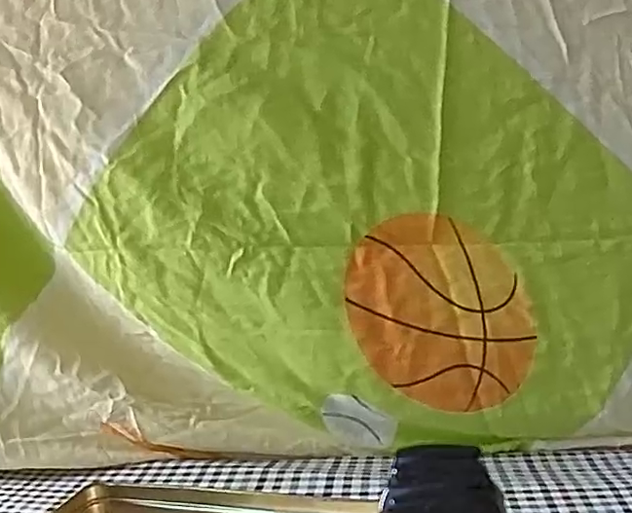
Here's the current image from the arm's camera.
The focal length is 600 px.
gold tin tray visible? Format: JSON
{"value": true}
